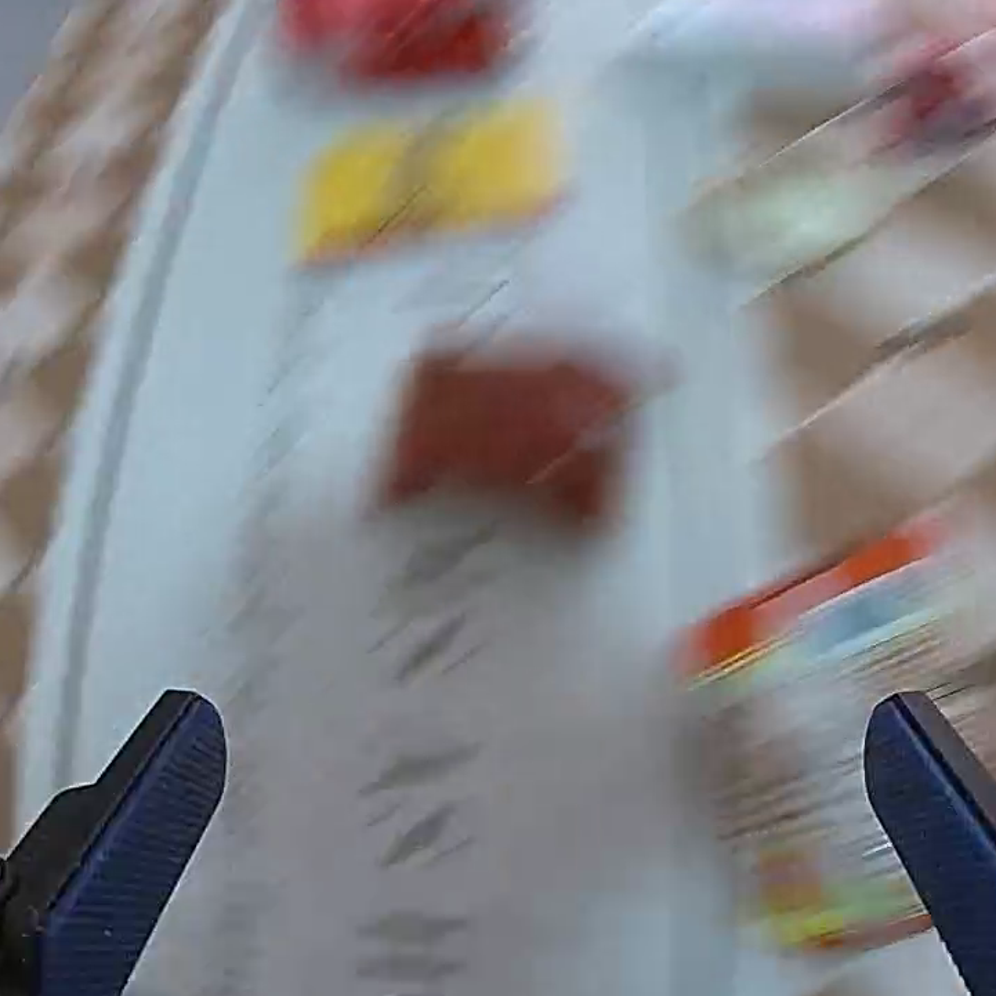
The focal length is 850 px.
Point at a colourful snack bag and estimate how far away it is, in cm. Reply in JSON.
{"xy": [825, 739], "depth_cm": 21.8}
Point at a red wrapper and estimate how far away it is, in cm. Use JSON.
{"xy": [394, 14], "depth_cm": 31.7}
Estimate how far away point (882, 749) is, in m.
0.105
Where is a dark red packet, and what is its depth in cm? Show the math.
Position in the image: (507, 439)
Endpoints: (397, 419), (623, 444)
Span in the image = sqrt((623 - 397)^2 + (444 - 419)^2) = 227 px
Physical span ≈ 7.9 cm
Depth = focal length * physical span / span in the image = 850 * 7.9 / 227 = 29.6 cm
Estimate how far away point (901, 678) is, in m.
0.220
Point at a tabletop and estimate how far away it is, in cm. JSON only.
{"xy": [256, 698], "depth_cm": 26.2}
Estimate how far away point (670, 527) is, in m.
0.268
